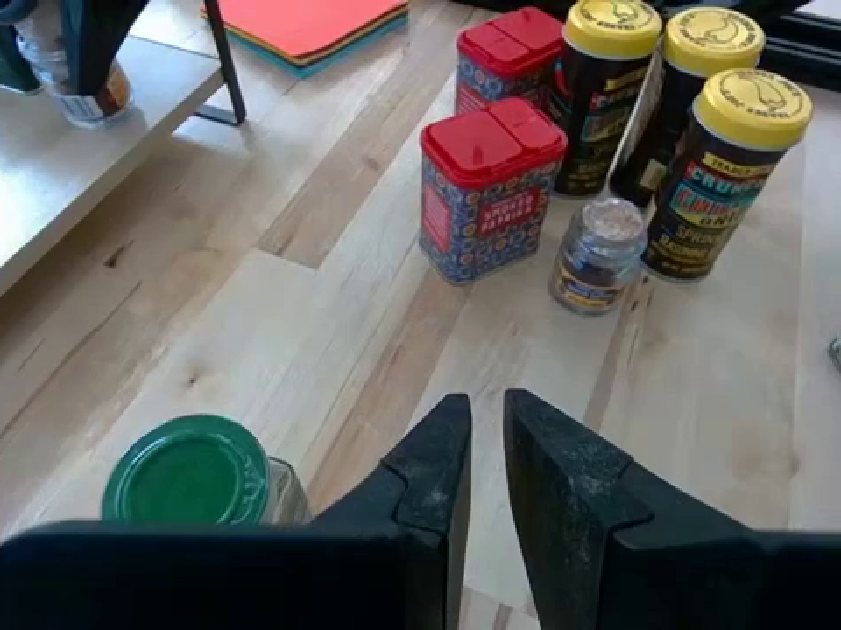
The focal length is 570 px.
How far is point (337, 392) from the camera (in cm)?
28.8
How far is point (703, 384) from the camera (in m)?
0.30
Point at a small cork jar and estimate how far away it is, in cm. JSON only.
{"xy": [600, 254], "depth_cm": 28.0}
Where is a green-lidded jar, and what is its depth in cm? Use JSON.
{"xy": [188, 482], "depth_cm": 15.2}
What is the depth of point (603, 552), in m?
0.06
